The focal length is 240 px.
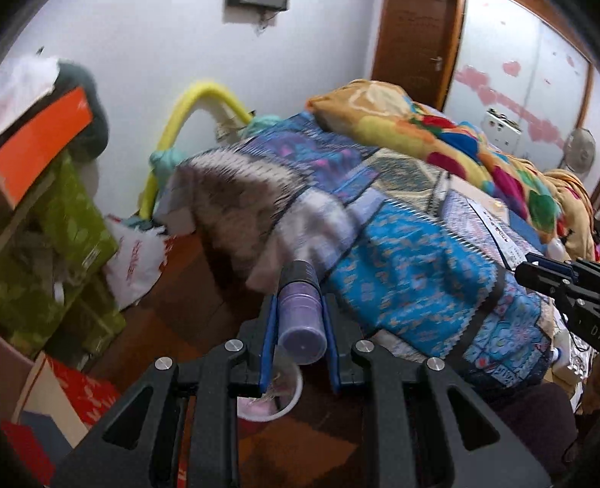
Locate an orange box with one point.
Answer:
(40, 141)

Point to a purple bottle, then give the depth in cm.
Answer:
[301,320], 9.2 cm

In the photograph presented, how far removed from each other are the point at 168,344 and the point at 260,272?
508 mm

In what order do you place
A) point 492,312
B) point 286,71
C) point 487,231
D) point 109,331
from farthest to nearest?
point 286,71
point 109,331
point 487,231
point 492,312

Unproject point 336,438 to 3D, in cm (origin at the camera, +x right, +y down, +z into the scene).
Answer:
(9.9, 53.6, 47.4)

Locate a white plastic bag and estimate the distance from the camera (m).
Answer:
[135,260], 0.649 m

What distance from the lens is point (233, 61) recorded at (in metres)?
0.898

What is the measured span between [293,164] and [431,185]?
0.315 meters

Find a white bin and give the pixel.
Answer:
[290, 397]

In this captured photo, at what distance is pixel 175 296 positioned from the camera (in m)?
0.729

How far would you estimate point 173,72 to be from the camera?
26.75 inches

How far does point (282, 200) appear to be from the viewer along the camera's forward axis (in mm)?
341

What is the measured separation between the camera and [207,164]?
40.0 centimetres

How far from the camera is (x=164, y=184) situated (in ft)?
2.559

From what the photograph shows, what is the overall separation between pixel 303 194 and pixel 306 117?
0.462 meters

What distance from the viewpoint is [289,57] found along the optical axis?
47.19 inches

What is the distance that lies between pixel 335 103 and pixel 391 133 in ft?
0.765

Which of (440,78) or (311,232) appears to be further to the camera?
(440,78)

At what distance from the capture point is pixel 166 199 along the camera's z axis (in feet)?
1.477

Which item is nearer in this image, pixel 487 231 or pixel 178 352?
pixel 487 231

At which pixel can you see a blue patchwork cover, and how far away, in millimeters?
(395, 263), 327 millimeters

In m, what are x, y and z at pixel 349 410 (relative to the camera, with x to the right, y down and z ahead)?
(0.141, 0.472, 0.532)
